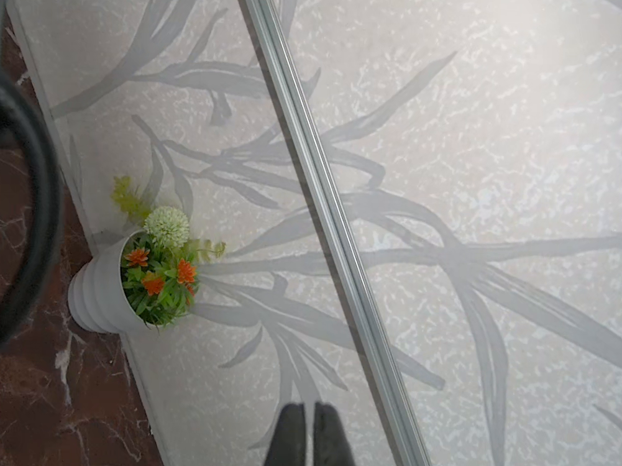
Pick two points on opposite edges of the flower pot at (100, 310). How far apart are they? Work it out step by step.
Real size ≈ 9.6 cm
Edge pixels: (96, 257), (111, 331)
Apparent size = √((111 − 96)² + (331 − 257)²) = 76 px
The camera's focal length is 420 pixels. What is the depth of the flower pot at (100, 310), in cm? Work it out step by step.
Depth = focal length × real size / apparent size = 420 × 9.6 / 76 = 53.1 cm
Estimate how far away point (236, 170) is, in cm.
61.7
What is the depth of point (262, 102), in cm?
59.6
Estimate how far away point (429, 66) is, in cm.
52.9
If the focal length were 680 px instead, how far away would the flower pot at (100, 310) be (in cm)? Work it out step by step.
Depth = focal length × real size / apparent size = 680 × 9.6 / 76 = 85.9 cm
